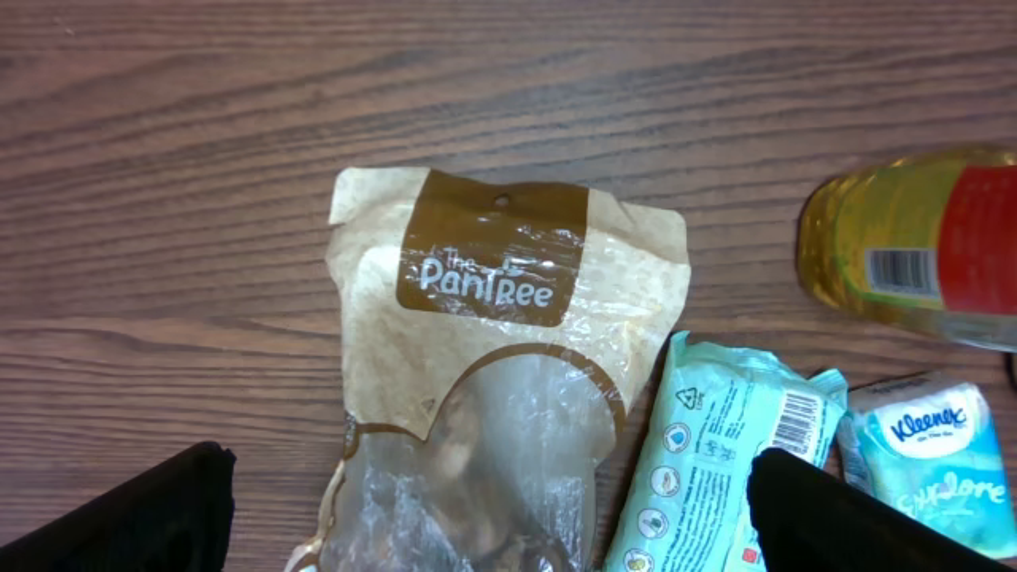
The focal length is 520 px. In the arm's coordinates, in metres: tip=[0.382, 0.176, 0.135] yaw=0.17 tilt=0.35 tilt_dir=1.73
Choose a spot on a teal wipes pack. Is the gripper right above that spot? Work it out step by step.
Teal wipes pack: at (739, 405)
Where the gripper would land: (503, 347)
Gap right in the picture ≈ 0.099 m
Gap up in the picture ≈ -0.024 m
Picture right, in the arm's axes = (cos(yaw), sin(yaw)) = (cos(0.17), sin(0.17)) = (0.986, 0.169)
Picture up, in the arm's axes = (-sin(yaw), cos(yaw)) = (-0.169, 0.986)
Move = gap right × picture right + gap up × picture up = 0.099 × (0.986, 0.169) + (-0.024) × (-0.169, 0.986) = (0.102, -0.007) m
Goal = tip + move = (0.382, 0.176) + (0.102, -0.007) = (0.484, 0.169) m
Distance to move = √(0.102² + (-0.007)²) = 0.102 m
Lined up (within 0.02 m)? 0.102 ≥ 0.02, so no
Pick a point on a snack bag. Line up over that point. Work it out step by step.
Snack bag: at (514, 283)
Where the gripper would land: (503, 347)
Gap right in the picture ≈ 0.005 m
Gap up in the picture ≈ 0.027 m
Picture right, in the arm's axes = (cos(yaw), sin(yaw)) = (cos(0.17), sin(0.17)) = (0.986, 0.169)
Picture up, in the arm's axes = (-sin(yaw), cos(yaw)) = (-0.169, 0.986)
Move = gap right × picture right + gap up × picture up = 0.005 × (0.986, 0.169) + 0.027 × (-0.169, 0.986) = (0.000, 0.027) m
Goal = tip + move = (0.382, 0.176) + (0.000, 0.027) = (0.382, 0.203) m
Distance to move = √(0.000² + 0.027²) = 0.027 m
Lined up to begin with (within 0.02 m)? 0.027 ≥ 0.02, so no
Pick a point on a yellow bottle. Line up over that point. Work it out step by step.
Yellow bottle: at (909, 221)
Where the gripper would land: (503, 347)
Gap right in the picture ≈ 0.131 m
Gap up in the picture ≈ 0.050 m
Picture right, in the arm's axes = (cos(yaw), sin(yaw)) = (cos(0.17), sin(0.17)) = (0.986, 0.169)
Picture up, in the arm's axes = (-sin(yaw), cos(yaw)) = (-0.169, 0.986)
Move = gap right × picture right + gap up × picture up = 0.131 × (0.986, 0.169) + 0.050 × (-0.169, 0.986) = (0.121, 0.071) m
Goal = tip + move = (0.382, 0.176) + (0.121, 0.071) = (0.503, 0.247) m
Distance to move = √(0.121² + 0.071²) = 0.140 m
Lined up to begin with (within 0.02 m)? 0.140 ≥ 0.02, so no
